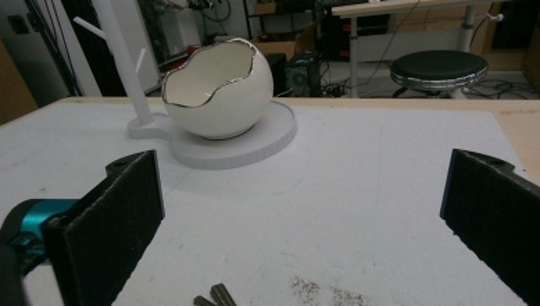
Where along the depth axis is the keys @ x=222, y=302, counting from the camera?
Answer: 19.9 centimetres
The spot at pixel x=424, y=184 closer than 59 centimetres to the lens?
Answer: yes
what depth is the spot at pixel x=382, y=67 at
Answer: 231.8 centimetres
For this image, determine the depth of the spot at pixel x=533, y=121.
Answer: 35.0 centimetres
